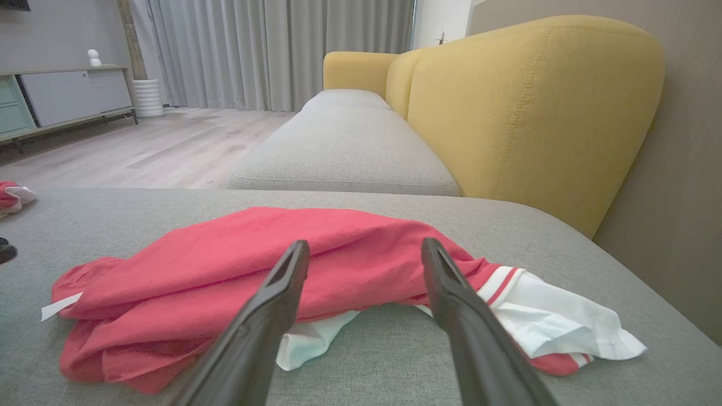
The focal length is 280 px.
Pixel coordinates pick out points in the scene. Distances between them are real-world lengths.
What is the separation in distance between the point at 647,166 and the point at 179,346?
31.83 inches

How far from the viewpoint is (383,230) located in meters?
0.211

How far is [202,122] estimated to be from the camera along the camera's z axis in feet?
8.855

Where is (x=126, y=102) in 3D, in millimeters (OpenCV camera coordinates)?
(-2073, -1083, 2372)

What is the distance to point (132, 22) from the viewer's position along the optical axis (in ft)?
8.317

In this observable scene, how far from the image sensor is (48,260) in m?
0.258

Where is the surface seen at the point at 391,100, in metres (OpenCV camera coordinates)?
(0.223, -0.918, 2.035)

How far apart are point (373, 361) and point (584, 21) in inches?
25.76

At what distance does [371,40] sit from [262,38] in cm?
125.0

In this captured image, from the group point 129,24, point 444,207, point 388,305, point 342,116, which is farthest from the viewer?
point 129,24

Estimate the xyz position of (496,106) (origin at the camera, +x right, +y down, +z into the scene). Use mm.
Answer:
(276, -243, 562)

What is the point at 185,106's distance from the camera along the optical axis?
11.276 ft

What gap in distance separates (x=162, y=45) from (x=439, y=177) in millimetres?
3979

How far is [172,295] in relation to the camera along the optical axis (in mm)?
179

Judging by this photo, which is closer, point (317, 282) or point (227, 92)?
point (317, 282)

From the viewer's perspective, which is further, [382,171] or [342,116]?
[342,116]

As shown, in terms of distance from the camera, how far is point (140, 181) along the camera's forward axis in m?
1.397

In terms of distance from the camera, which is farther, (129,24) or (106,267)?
(129,24)

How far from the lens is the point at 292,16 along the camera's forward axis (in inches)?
118.76

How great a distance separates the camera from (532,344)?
0.631 ft

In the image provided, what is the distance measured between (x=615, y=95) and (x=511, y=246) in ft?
1.324

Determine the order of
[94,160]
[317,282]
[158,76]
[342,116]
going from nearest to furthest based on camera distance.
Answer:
[317,282], [342,116], [94,160], [158,76]

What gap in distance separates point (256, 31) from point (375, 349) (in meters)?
3.851
